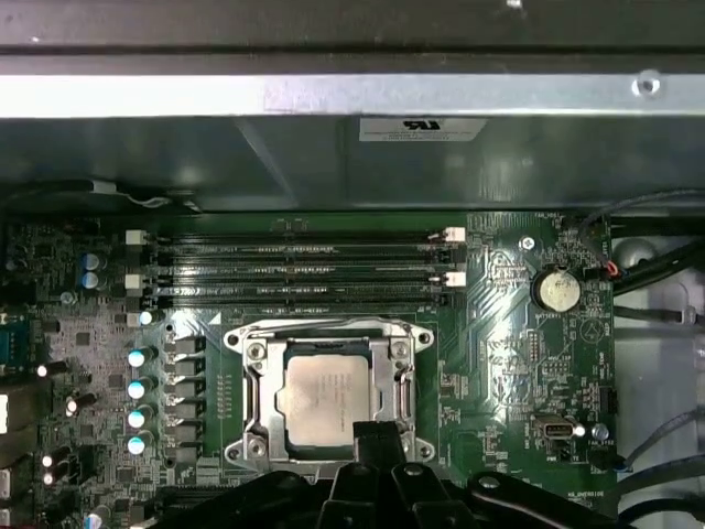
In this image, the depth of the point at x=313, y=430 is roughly 207 mm.
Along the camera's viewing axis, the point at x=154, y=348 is 215 mm out.
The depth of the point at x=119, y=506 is 212 mm.
